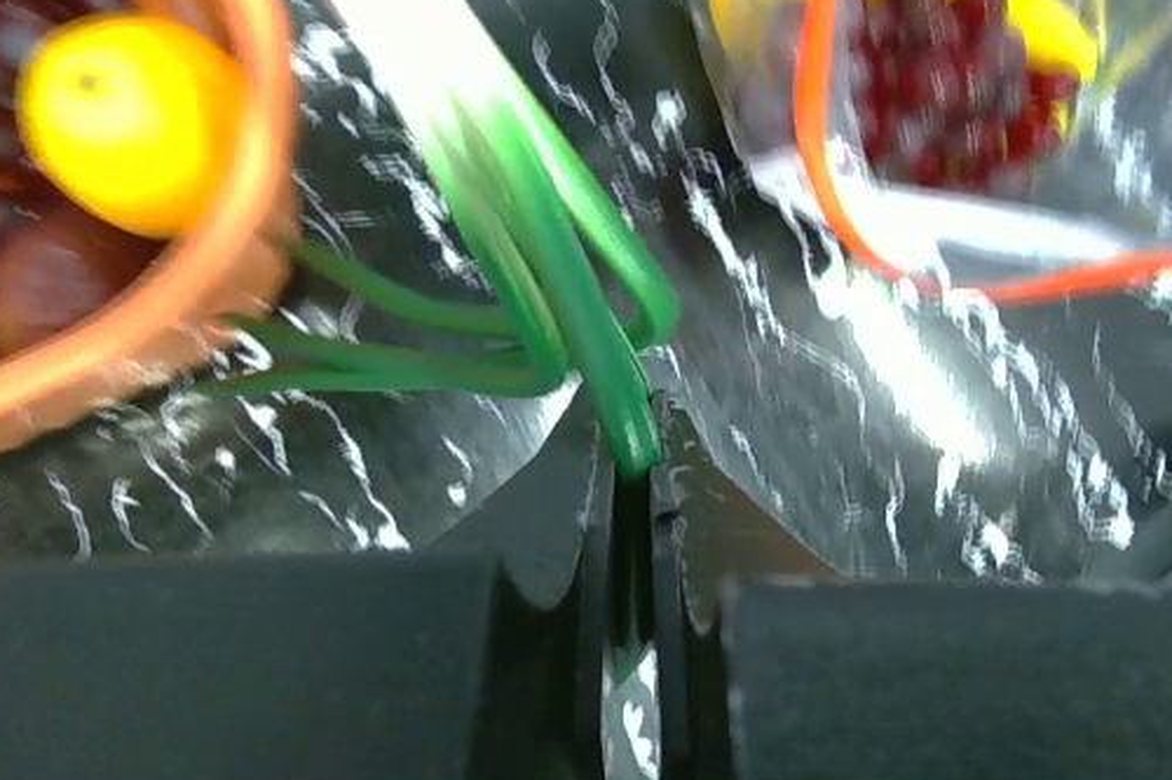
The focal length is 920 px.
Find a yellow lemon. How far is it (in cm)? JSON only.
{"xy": [127, 99], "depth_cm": 25.4}
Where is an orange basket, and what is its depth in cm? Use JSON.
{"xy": [55, 387], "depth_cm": 19.7}
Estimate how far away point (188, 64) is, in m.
0.267
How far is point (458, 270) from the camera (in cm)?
38.5
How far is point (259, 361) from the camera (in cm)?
36.2
